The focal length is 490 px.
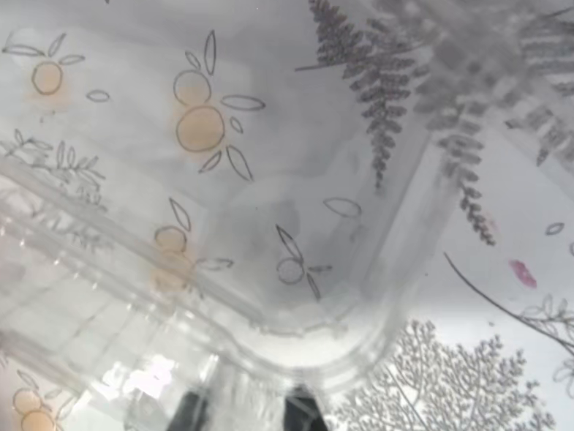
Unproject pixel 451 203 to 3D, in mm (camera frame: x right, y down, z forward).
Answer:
(40, -4, 129)

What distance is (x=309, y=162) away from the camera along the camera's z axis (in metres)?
0.127

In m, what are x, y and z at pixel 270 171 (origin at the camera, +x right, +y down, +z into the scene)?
(-0.005, -0.011, 0.127)

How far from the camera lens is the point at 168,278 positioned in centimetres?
13.5

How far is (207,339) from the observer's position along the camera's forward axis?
0.139 metres

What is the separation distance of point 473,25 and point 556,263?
58 mm

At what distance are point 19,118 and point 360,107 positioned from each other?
3.58 inches

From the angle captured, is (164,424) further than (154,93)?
Yes

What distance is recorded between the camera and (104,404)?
14.5 cm

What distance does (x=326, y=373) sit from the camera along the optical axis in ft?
0.462

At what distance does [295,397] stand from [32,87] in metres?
0.106

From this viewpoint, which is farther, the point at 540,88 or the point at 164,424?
the point at 164,424

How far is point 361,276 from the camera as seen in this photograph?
0.439ft

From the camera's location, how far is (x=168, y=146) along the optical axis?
0.126 metres

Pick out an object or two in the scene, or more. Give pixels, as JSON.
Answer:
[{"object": "clear lid", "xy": [106, 120]}]

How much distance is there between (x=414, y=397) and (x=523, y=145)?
0.067m

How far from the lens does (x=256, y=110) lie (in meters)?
0.123
